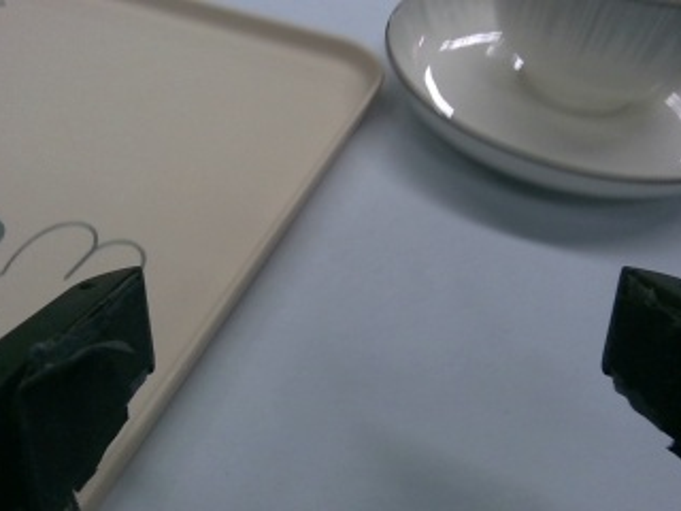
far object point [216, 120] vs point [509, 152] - point [216, 120]
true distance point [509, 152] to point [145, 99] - 18 centimetres
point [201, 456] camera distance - 13 centimetres
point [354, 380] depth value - 15 centimetres
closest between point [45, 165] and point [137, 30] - point [45, 165]
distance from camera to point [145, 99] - 23 centimetres
